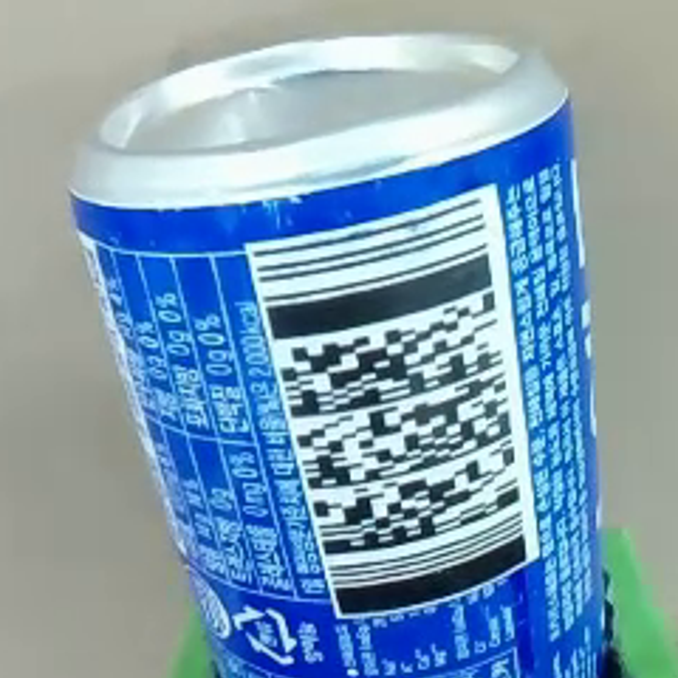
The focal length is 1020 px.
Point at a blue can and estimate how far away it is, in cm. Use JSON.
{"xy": [357, 507], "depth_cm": 10.3}
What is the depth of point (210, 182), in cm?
9.2
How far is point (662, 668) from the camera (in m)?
0.117
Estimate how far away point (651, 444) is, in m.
0.180
